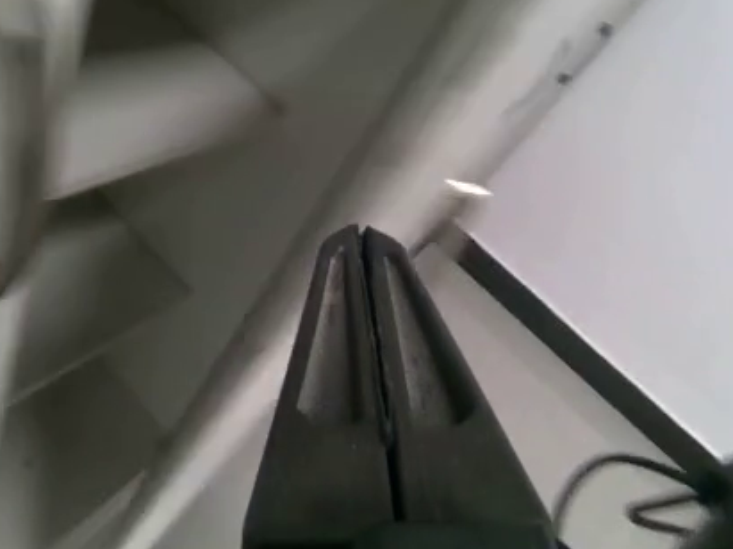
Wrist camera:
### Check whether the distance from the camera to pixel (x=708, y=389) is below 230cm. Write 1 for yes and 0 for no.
1

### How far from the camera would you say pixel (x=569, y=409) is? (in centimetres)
120.4

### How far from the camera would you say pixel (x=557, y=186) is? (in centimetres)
118.9

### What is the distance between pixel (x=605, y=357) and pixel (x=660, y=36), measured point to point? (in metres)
0.624

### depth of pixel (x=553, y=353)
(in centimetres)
129.6

